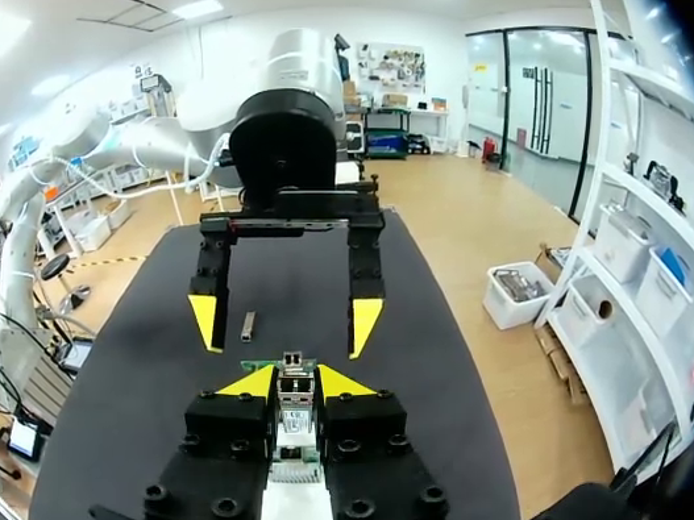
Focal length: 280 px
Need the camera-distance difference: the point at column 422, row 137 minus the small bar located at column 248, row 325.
Looks like 3.5 metres.
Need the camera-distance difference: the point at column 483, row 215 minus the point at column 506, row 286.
Looks like 1.0 metres.
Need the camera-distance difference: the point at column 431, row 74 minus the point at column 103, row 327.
Looks like 3.0 metres.
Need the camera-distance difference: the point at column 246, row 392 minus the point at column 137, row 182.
Looks like -3.3 metres.
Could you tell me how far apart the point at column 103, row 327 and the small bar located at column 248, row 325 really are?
~0.3 metres
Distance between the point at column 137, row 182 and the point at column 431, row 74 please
That's roughly 4.9 metres.
